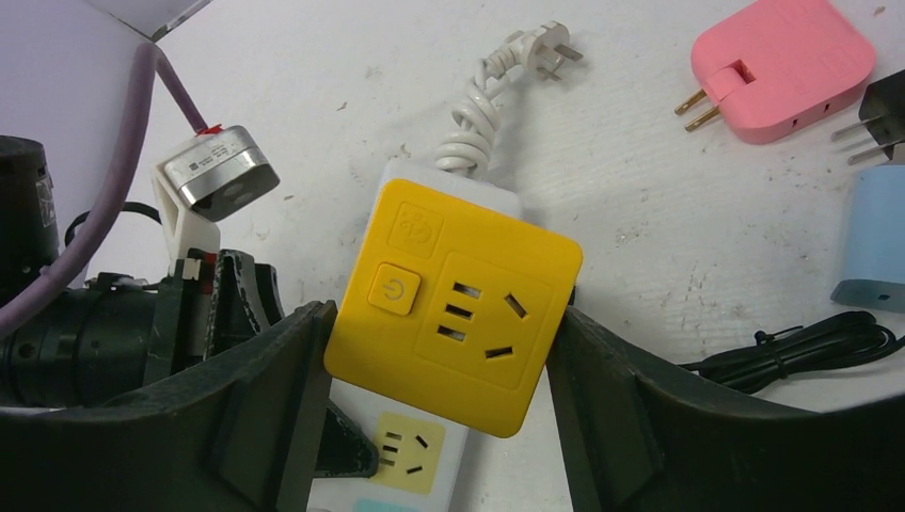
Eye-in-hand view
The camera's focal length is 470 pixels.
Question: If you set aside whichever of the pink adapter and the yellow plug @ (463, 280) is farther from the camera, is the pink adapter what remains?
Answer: No.

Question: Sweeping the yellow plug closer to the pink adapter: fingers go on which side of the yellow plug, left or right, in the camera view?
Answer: Left.

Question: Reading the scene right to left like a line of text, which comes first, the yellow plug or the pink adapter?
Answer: The pink adapter.

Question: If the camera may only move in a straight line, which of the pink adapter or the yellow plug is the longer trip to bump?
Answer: The pink adapter.

